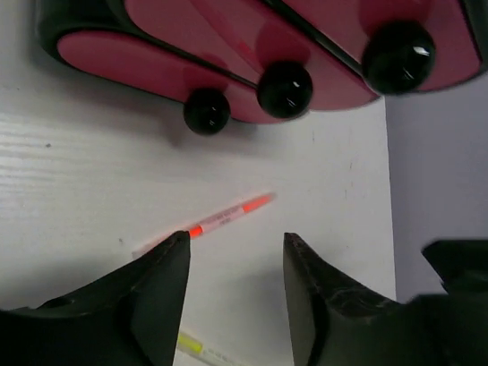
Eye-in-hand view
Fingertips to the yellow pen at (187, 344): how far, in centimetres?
13.6 cm from the fingertips.
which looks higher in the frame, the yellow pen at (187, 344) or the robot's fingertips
In the frame, the robot's fingertips appear higher than the yellow pen at (187, 344).
